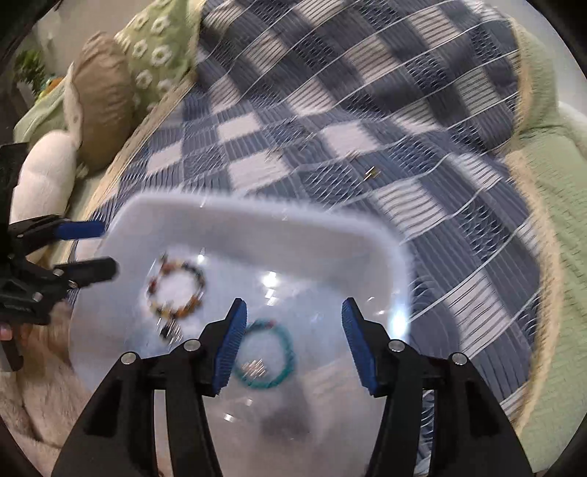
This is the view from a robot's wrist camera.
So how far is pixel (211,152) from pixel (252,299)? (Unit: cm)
~26.1 cm
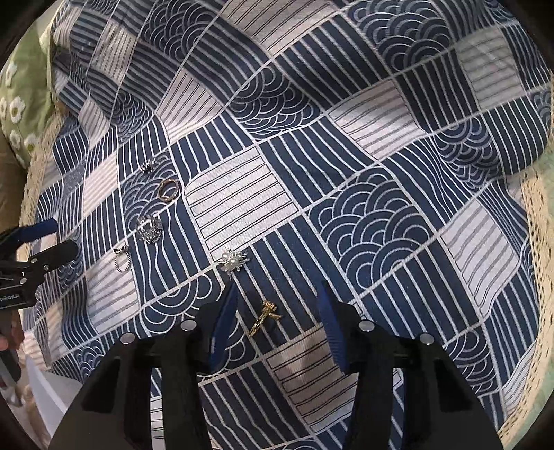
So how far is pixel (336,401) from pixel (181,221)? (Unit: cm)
~18.0 cm
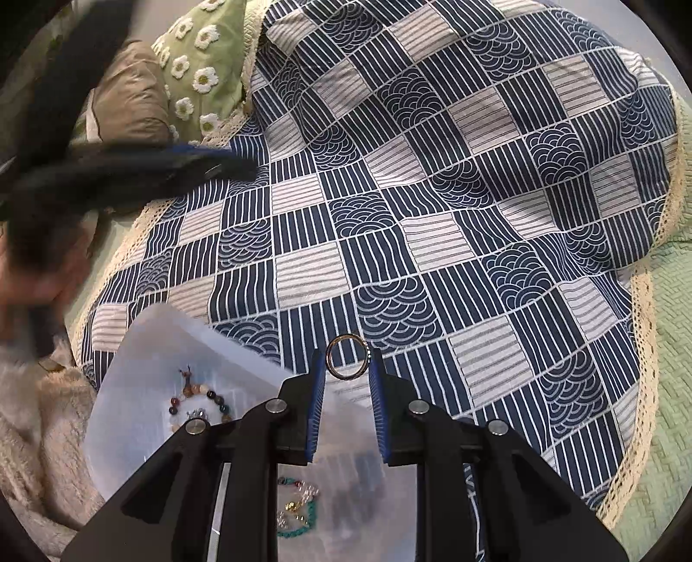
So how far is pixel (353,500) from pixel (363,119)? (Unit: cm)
~45.5 cm
